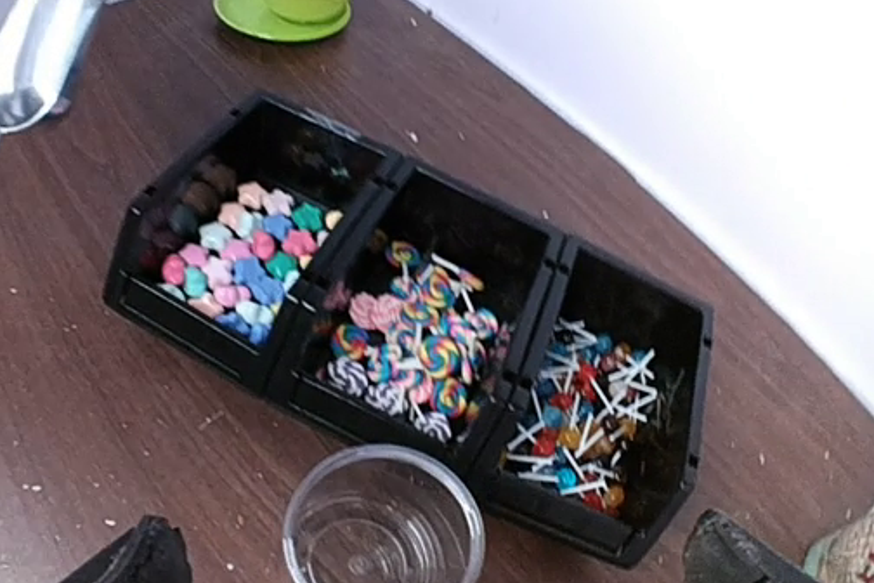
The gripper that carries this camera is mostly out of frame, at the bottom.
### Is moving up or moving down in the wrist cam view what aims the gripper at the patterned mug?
Down.

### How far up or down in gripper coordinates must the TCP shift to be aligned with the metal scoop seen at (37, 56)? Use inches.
Up by 3.0 inches.

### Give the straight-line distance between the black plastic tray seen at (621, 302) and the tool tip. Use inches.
Roughly 13.0 inches.

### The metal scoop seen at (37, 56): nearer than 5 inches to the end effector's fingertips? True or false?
False.

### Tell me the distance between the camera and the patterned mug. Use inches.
Roughly 10.8 inches.

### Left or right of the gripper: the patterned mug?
Right.

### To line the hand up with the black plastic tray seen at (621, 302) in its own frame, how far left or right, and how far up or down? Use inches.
Right by 5.3 inches, then down by 4.3 inches.

